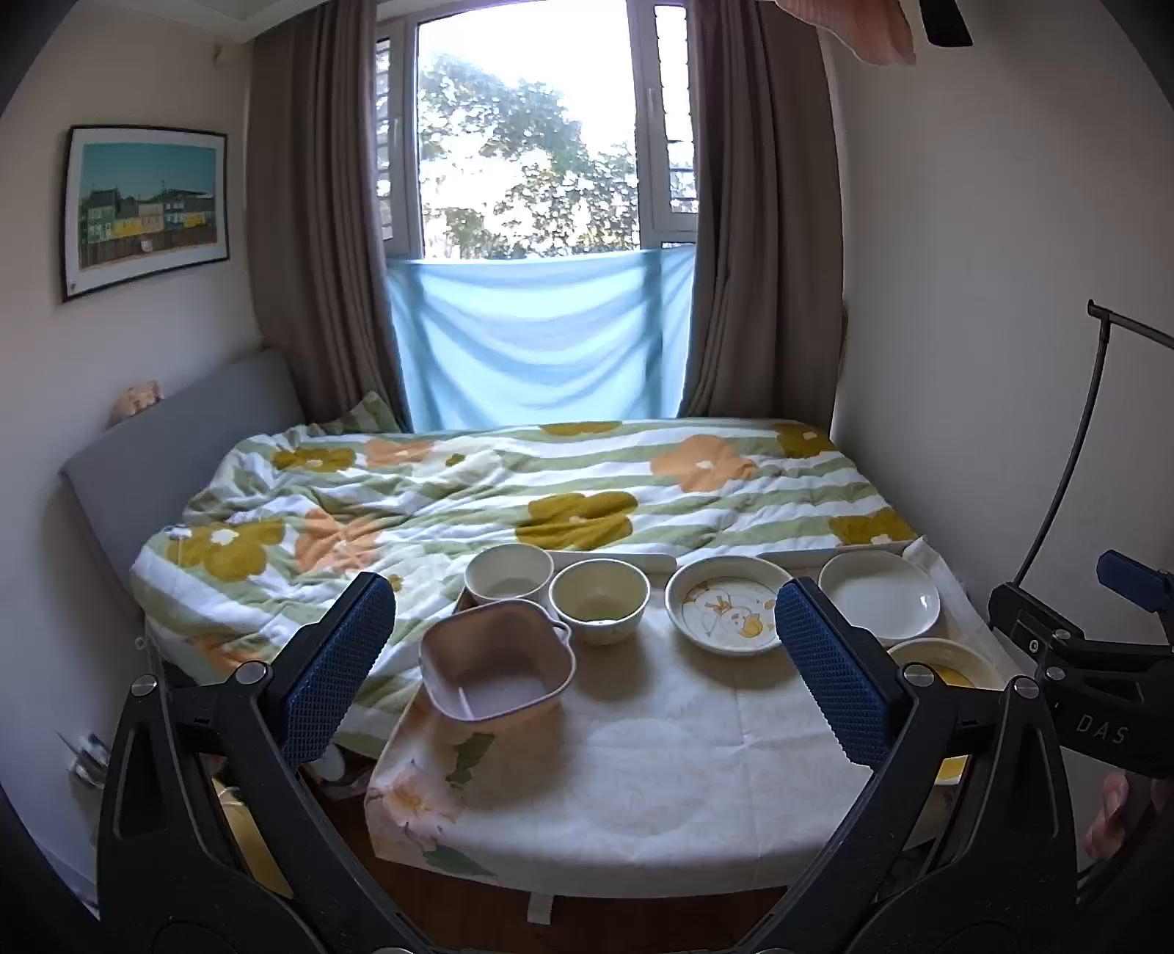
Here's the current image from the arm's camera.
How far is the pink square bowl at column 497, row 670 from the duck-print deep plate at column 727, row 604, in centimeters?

29.0 cm.

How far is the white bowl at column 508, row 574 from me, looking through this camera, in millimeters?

567 mm.

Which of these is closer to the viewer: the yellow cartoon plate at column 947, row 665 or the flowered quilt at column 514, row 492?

The yellow cartoon plate.

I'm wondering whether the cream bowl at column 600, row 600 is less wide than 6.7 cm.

Nope.

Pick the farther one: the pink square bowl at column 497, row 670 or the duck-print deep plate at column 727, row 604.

The duck-print deep plate.

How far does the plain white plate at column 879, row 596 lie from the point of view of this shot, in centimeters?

49.5 cm.

